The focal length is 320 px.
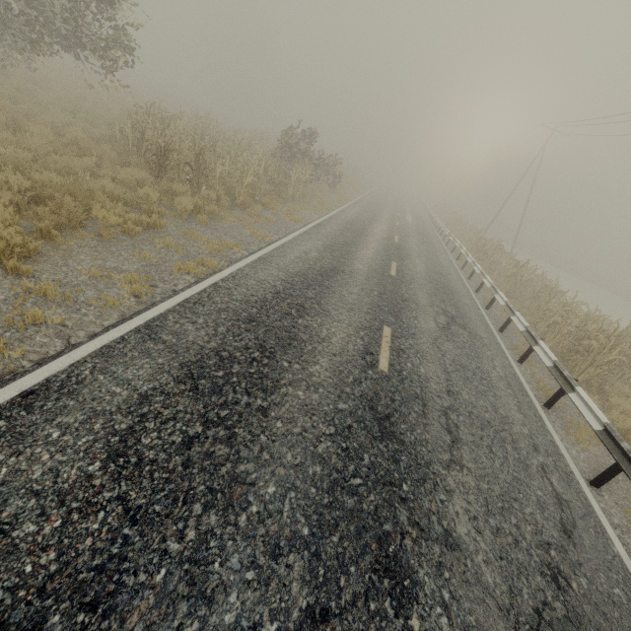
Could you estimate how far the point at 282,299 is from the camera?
21.1 ft

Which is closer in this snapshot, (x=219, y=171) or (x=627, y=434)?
(x=627, y=434)

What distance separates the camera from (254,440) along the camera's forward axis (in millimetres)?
3410

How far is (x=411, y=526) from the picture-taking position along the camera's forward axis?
3.23 metres

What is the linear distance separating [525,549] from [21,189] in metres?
10.2

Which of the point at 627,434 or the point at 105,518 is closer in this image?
the point at 105,518

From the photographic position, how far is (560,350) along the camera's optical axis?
10586 mm

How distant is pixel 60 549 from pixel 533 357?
11551mm

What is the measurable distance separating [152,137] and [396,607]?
13.6 metres

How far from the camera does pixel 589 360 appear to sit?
8.84 m

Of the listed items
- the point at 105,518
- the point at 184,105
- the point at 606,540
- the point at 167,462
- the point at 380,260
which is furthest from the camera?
the point at 184,105

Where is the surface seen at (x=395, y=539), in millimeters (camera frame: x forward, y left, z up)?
(3051, -777, -2169)

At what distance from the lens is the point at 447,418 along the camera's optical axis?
16.5 feet

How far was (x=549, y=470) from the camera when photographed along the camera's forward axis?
5.00 m

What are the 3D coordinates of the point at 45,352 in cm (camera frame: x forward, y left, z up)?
(366, 313, -43)

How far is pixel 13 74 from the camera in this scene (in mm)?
15586

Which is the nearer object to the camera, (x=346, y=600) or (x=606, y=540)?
(x=346, y=600)

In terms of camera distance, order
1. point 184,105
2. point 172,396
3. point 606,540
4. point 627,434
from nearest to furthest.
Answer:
1. point 172,396
2. point 606,540
3. point 627,434
4. point 184,105

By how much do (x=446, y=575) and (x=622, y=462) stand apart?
399 centimetres

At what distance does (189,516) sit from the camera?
260cm

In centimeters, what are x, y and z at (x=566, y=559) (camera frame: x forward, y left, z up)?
(367, -292, -284)

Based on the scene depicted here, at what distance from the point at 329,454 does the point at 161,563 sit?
185 cm

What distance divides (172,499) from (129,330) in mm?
2433
